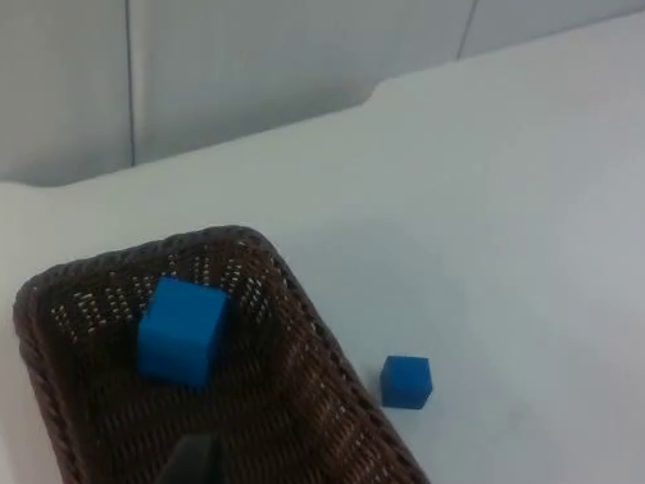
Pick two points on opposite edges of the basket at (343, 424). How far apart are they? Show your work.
Physical size ≈ 19.3 cm
Edge pixels: (60, 476), (359, 381)
Apparent size = sqrt((359 - 60)^2 + (476 - 381)^2) = 314 px
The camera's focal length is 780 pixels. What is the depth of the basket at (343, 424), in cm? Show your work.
Distance from the camera = focal length * physical size / apparent size = 780 * 19.3 / 314 = 47.9 cm
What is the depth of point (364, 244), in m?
0.691
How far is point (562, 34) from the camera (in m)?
0.979
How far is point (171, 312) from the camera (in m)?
0.529
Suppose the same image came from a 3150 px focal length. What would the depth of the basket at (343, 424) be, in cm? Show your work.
Distance from the camera = focal length * physical size / apparent size = 3150 * 19.3 / 314 = 193.6 cm
